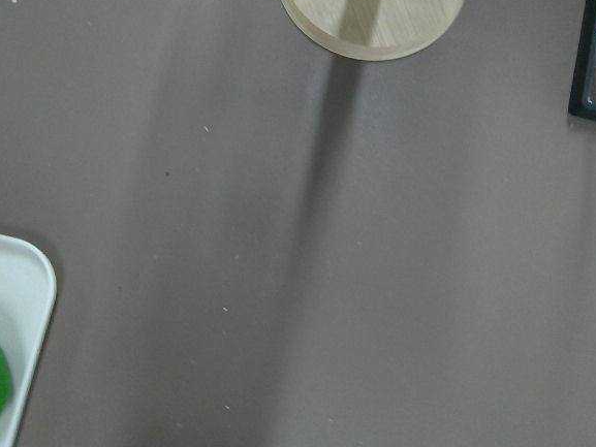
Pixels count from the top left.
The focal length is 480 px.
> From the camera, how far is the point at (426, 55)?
14.3in.
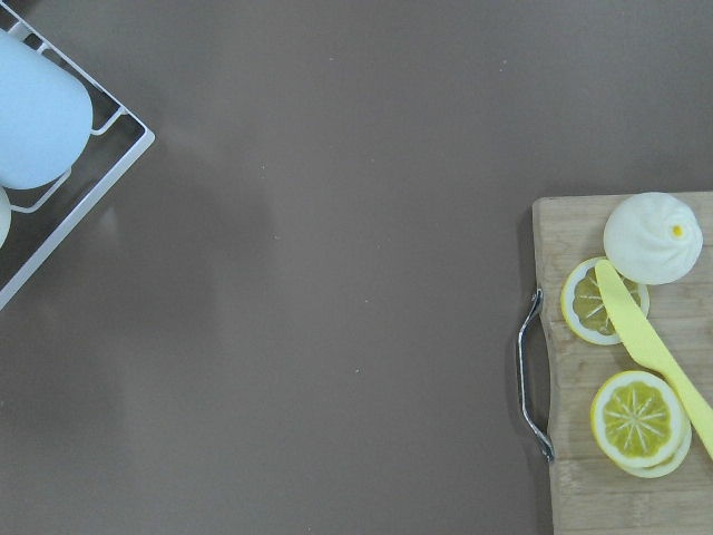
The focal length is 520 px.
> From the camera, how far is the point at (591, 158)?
14.8in.
